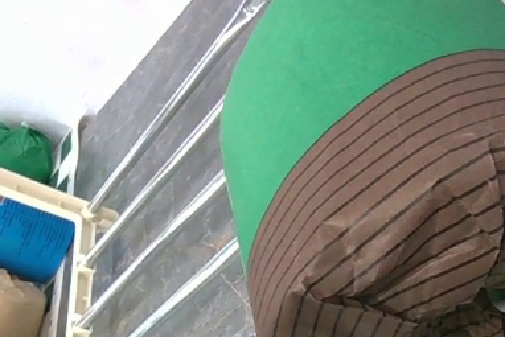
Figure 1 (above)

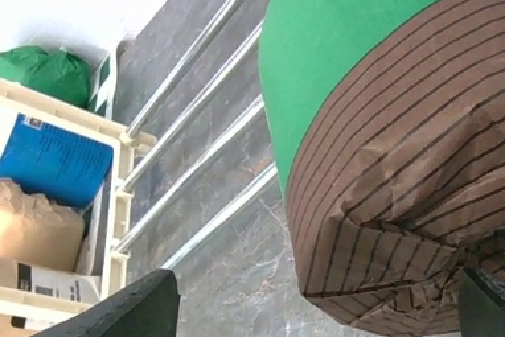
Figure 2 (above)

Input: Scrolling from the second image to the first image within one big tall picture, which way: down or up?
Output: up
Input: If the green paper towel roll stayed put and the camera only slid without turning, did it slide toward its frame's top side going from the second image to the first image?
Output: yes
